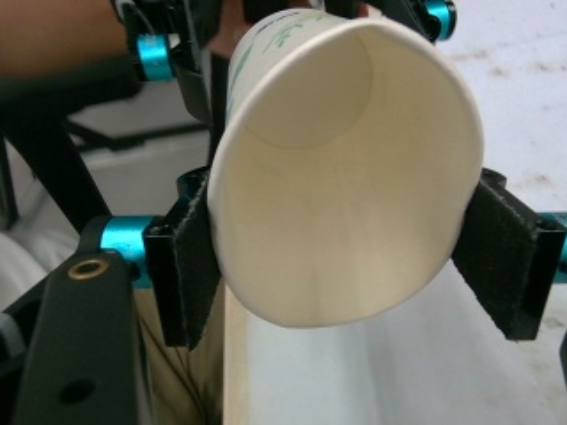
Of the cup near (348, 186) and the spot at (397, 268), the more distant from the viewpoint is the cup near (348, 186).
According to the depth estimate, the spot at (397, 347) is 19.9 centimetres from the camera.
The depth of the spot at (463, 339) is 19.4 centimetres.
